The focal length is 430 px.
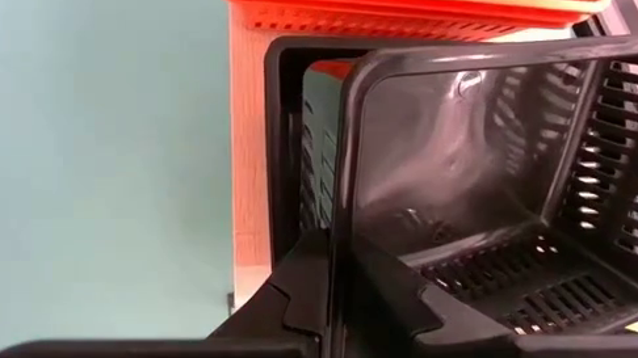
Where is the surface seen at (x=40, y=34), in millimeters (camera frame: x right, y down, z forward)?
(-219, -113, 321)

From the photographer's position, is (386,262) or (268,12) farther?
(268,12)

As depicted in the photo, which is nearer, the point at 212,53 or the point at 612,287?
the point at 612,287

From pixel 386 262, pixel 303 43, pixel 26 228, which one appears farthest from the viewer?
pixel 26 228

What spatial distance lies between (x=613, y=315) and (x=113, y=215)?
12.54 inches

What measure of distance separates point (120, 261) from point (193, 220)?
2.52 inches

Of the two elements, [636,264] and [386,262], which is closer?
[386,262]

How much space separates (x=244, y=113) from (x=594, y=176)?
0.157 meters

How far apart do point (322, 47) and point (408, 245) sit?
0.267 ft

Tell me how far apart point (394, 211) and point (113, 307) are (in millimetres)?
264

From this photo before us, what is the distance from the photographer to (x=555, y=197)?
19.2cm

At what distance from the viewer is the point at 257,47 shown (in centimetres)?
20.2

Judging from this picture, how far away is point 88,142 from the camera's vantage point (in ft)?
1.067

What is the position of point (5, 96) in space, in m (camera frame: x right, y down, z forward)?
(-0.240, -0.063, 0.313)

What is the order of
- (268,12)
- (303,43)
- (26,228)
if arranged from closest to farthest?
(303,43)
(268,12)
(26,228)

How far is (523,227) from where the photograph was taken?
0.620ft

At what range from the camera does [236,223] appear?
0.204 metres

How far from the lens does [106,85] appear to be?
0.330 metres

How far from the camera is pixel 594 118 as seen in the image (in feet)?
0.590

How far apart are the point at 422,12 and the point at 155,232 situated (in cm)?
26.3

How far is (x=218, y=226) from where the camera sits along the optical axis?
1.129 feet

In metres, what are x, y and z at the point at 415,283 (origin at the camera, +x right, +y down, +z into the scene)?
(0.017, 0.018, 0.075)

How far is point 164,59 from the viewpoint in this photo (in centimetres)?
34.2
